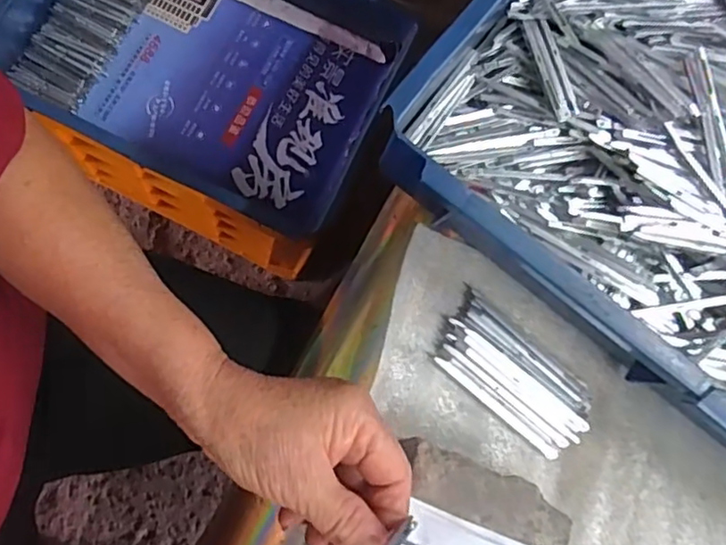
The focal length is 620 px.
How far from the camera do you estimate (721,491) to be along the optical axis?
1.391 ft

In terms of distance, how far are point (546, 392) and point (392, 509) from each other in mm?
152

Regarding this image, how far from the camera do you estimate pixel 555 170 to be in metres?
0.428

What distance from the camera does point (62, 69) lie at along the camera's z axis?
62.1 centimetres

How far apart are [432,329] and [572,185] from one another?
12.9 cm

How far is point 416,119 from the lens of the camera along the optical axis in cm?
39.8

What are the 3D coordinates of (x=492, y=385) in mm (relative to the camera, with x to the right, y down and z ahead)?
(74, 65, 412)

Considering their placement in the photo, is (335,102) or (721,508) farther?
(335,102)

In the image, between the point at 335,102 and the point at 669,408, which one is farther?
the point at 335,102

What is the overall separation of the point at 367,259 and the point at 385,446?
0.177m

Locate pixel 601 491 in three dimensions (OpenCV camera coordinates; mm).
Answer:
(132, 122, 414)

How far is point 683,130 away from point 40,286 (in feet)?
1.279

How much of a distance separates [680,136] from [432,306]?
184 millimetres

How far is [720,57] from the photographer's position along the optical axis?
0.421 m

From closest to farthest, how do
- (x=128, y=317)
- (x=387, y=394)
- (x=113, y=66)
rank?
(x=128, y=317) < (x=387, y=394) < (x=113, y=66)

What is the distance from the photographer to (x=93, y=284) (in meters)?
0.291

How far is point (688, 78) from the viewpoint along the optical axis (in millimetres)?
418

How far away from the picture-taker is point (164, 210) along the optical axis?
85.6cm

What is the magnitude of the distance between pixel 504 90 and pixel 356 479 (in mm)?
261

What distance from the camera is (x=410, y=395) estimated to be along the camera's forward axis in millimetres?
403

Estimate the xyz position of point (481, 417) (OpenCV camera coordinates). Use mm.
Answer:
(67, 85, 415)

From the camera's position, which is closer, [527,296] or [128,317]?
[128,317]

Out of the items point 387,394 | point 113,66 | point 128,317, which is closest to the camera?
point 128,317
